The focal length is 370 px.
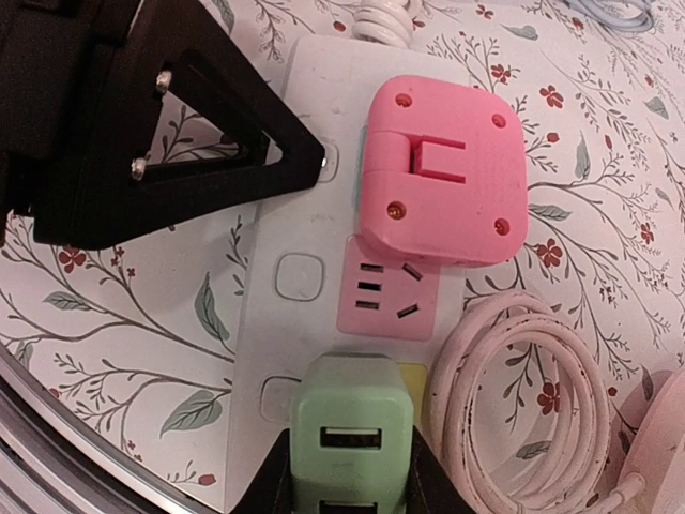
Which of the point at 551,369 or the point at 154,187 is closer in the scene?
the point at 154,187

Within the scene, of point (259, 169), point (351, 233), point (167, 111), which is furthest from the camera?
point (167, 111)

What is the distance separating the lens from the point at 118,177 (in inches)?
2.69

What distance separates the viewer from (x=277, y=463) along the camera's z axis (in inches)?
2.91

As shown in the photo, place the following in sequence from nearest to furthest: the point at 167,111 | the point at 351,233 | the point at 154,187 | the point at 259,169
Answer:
the point at 154,187 → the point at 259,169 → the point at 351,233 → the point at 167,111

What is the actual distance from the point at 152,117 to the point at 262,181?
42 mm

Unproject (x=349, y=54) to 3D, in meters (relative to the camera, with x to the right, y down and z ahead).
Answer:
(0.002, -0.082, 0.134)

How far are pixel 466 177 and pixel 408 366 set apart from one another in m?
0.066

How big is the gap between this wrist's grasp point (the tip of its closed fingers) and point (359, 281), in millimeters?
53

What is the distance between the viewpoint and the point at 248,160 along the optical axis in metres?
0.140

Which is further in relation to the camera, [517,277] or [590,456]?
[517,277]

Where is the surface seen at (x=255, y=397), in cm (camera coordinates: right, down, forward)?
(-3.0, 4.9, 11.6)

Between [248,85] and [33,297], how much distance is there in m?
0.151

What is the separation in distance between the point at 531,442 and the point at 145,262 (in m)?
0.203

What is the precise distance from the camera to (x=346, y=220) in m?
0.125

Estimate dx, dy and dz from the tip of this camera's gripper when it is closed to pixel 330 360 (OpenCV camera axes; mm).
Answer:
(-5, -24, 5)

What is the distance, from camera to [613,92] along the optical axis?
18.8cm

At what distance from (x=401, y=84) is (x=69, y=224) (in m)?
0.110

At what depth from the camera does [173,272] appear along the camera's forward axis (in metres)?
0.145

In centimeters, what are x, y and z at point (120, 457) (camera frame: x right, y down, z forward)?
(-10.5, 9.5, 13.1)

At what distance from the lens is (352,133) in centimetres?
12.9

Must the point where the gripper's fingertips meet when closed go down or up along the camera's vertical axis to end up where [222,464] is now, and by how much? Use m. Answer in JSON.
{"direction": "down", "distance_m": 0.038}

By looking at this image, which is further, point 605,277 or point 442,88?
point 605,277

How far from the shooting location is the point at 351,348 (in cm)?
12.0

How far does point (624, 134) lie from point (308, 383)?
246 mm

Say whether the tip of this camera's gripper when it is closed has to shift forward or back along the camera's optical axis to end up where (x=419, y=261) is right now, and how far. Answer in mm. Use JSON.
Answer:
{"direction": "forward", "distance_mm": 28}

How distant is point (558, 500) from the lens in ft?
0.384
